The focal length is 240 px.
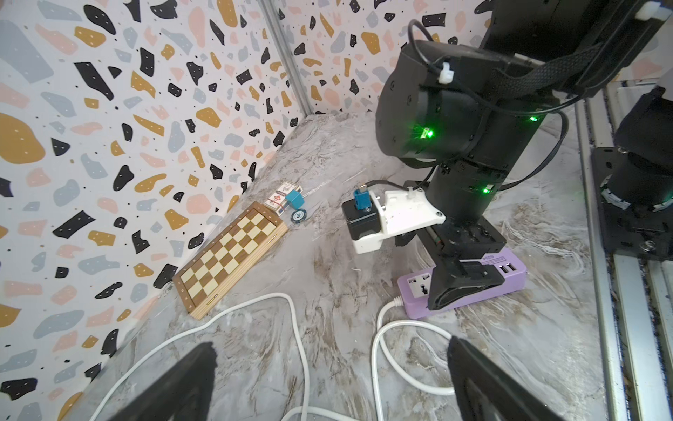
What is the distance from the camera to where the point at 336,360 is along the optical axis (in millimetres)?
340

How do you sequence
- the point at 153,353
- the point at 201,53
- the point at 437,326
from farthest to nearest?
the point at 201,53 → the point at 153,353 → the point at 437,326

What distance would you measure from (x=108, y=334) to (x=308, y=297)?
419 millimetres

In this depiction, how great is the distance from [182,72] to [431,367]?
2.277 ft

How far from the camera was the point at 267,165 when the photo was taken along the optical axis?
2.384 feet

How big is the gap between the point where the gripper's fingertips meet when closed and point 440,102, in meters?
0.169

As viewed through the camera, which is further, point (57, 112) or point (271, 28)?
point (271, 28)

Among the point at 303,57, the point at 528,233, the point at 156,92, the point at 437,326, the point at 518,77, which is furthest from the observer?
the point at 303,57

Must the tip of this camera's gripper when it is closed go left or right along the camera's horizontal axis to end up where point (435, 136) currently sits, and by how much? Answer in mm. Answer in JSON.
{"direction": "right", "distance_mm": 79}

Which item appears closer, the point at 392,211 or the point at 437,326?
the point at 392,211

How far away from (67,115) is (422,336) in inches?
25.27

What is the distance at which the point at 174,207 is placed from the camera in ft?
1.785

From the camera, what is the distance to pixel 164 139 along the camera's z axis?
507 millimetres

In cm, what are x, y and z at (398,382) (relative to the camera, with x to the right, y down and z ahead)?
(8.5, 19.6, 30.4)

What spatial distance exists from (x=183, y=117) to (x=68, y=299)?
0.388 m

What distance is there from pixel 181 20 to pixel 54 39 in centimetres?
22.0

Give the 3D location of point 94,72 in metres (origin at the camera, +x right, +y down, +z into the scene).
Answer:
(-0.407, -0.235, 0.405)

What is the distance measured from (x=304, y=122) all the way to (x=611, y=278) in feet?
2.609

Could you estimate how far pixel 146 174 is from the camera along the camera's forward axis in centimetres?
48.9

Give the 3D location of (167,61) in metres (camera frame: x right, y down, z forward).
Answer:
(-0.343, -0.307, 0.490)

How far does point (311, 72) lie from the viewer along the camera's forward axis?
30.38 inches

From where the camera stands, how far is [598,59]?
146 millimetres

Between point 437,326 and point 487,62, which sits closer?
point 487,62

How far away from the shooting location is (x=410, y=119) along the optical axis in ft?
0.577

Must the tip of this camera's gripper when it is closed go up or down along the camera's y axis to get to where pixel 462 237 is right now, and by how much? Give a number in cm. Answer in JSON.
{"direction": "up", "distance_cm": 3.4}

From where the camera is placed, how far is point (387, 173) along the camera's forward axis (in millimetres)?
545

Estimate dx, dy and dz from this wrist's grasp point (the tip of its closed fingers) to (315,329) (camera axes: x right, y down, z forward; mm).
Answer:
(-27, 114, 281)
